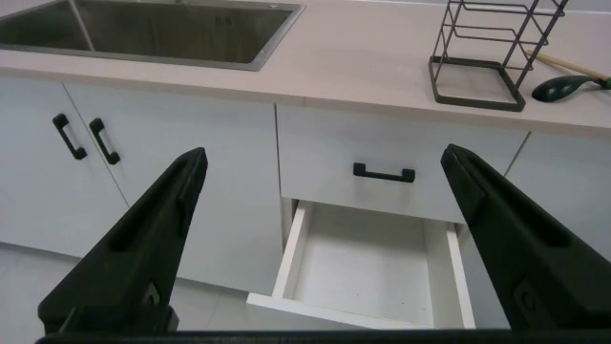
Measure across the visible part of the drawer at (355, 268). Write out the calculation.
True size: about 33.1 cm
Opposite edges: (282, 258), (465, 285)
Size in pixels = sqrt((465 - 282)^2 + (285 - 258)^2) = 185 px
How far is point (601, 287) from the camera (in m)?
0.07
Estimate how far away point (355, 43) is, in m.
0.64
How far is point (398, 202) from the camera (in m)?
0.58
